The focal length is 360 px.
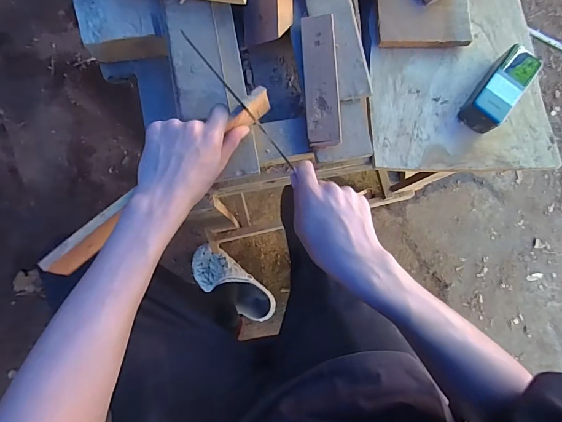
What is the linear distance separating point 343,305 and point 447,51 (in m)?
0.434

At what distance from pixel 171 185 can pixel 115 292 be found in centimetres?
11.6

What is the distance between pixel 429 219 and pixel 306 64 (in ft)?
2.853

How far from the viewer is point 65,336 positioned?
1.062 feet

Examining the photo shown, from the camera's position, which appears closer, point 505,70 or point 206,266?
point 505,70

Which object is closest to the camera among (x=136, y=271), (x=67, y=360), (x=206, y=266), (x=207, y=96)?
(x=67, y=360)

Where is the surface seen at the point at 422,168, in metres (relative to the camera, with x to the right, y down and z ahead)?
(0.217, -0.066, 0.528)

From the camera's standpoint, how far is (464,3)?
0.530m

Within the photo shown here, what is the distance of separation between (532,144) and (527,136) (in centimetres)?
1.6

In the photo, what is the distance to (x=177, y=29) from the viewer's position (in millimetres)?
485

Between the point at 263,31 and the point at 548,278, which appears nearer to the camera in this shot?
the point at 263,31

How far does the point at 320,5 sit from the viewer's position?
49.3 cm

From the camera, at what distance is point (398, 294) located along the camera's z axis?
35.7 centimetres

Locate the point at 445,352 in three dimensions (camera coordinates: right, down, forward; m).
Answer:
(0.168, 0.143, 0.360)

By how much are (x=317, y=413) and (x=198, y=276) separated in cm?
72.0

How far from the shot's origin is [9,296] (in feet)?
3.635

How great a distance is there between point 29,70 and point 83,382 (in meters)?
1.215

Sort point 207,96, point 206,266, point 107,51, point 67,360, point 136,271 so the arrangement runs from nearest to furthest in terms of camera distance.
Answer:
point 67,360 < point 136,271 < point 207,96 < point 107,51 < point 206,266

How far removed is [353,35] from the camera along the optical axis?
49.3 centimetres

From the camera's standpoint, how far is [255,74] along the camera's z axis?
0.554 metres

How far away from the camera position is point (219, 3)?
1.619 ft

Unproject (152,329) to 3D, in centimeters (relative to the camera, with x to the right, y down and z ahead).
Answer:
(-17.6, 16.2, 52.7)

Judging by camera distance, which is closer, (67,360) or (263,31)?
(67,360)
